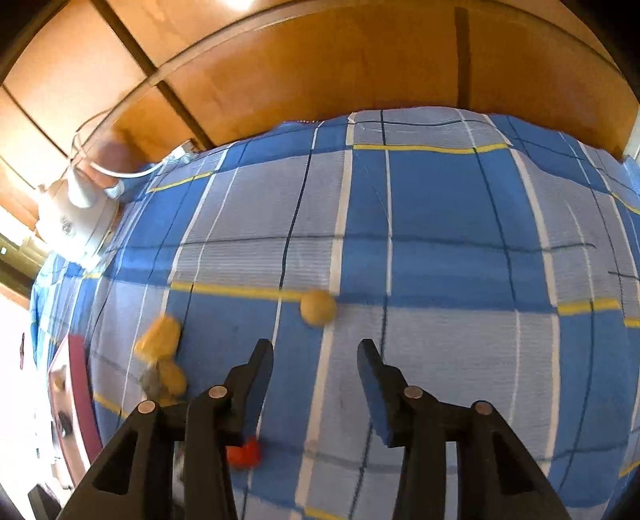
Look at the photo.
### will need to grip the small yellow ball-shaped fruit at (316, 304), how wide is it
2.4 centimetres.

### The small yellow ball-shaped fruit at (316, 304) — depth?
15.6 centimetres.

